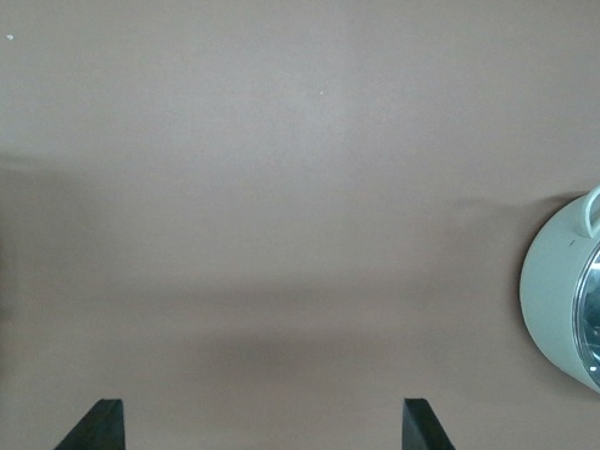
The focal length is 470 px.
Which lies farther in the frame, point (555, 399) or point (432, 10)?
point (555, 399)

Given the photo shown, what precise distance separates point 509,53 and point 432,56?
0.308ft

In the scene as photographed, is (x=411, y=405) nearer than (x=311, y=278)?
Yes

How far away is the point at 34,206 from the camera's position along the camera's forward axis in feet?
1.892

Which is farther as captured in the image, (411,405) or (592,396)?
(592,396)

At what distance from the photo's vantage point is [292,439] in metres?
0.610

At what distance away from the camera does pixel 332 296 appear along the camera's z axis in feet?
1.955

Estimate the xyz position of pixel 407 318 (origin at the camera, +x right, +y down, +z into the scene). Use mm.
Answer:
(137, 119, 600)

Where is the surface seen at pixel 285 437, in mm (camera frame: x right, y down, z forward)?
(-18, 276, 610)

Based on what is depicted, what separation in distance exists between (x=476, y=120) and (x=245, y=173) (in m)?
0.290

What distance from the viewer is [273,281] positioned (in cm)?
59.2

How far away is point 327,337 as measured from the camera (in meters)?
0.600

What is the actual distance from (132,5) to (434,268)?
1.599 ft

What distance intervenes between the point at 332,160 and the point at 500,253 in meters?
0.242

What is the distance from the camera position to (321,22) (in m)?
0.567

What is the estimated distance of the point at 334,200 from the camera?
23.06 inches

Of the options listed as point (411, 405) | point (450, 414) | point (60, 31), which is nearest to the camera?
point (411, 405)

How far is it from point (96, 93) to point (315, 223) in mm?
308

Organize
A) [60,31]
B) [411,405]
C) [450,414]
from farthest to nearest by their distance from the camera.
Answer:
[450,414] → [60,31] → [411,405]

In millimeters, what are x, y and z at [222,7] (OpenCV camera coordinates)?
(-92, -258, 562)

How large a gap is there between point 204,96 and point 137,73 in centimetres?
8.5

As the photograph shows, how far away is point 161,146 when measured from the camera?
57.3 cm

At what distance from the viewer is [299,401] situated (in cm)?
60.6
